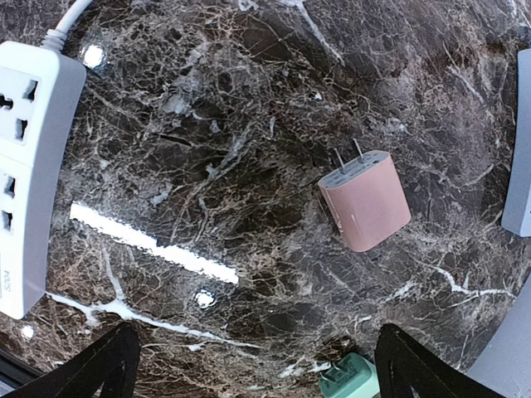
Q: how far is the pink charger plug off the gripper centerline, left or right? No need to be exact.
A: 54 millimetres to the right
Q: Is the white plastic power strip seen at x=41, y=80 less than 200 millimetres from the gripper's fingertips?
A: yes
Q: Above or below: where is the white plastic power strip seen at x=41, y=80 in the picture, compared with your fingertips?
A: above
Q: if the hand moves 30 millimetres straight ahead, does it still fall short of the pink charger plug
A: yes
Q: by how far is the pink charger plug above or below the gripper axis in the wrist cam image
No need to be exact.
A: 30 millimetres up
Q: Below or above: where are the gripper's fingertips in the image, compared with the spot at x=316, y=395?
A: above
